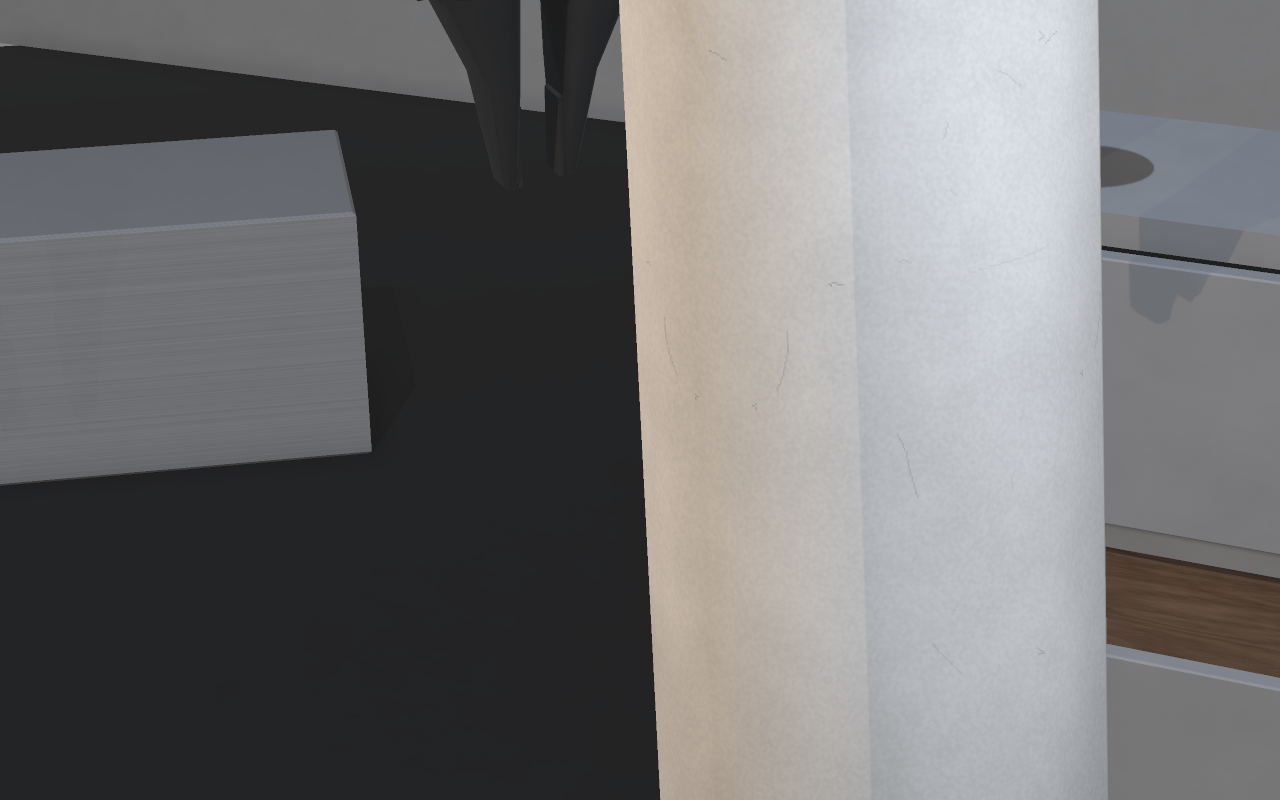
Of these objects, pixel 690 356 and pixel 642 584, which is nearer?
pixel 690 356

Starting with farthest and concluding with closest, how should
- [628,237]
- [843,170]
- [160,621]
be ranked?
[628,237]
[160,621]
[843,170]

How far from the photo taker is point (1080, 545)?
0.437 metres

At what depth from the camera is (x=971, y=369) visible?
41.6 centimetres

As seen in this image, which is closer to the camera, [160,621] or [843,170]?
[843,170]

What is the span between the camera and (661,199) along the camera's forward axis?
427 millimetres

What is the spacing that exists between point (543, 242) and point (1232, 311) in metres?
2.506

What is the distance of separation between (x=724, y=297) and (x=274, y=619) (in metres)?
2.419

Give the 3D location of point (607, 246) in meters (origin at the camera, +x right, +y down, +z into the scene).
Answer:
(-0.045, -0.211, 3.785)

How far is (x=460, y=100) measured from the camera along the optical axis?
14.497 ft

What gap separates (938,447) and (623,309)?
124.08 inches

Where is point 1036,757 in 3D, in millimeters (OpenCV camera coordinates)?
(63, 57, 435)

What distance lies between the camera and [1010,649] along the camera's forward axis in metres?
0.429

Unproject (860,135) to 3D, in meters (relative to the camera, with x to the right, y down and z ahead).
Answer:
(0.033, -0.039, 0.406)

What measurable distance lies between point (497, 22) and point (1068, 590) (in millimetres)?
478

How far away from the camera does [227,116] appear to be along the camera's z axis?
4372 millimetres

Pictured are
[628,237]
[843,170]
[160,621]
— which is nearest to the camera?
[843,170]

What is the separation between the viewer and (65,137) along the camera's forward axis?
4.290 m

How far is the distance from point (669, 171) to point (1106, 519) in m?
1.021

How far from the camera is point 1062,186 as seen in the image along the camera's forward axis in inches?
16.56

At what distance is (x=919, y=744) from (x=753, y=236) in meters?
0.084

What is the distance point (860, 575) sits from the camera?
1.382 feet

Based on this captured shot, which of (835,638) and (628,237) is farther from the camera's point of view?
(628,237)
